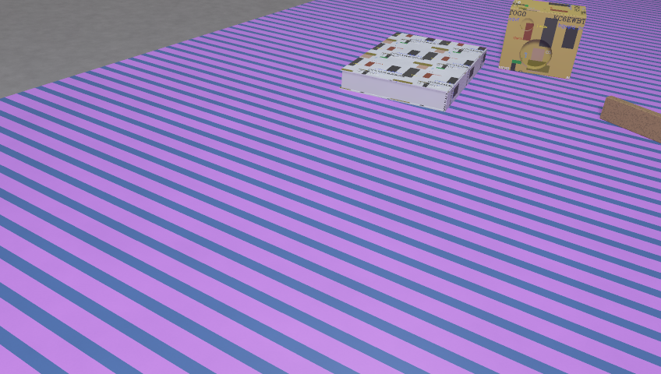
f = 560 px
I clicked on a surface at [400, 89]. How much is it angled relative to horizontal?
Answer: 90°.
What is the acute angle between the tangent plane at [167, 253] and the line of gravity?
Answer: 90°.
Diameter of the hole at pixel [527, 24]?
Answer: 1.5 centimeters.
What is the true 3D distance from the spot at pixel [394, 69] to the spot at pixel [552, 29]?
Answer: 19.9 centimeters.
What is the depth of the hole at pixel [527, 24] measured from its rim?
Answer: 0.3 centimeters.
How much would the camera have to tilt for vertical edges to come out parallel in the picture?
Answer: 31°.
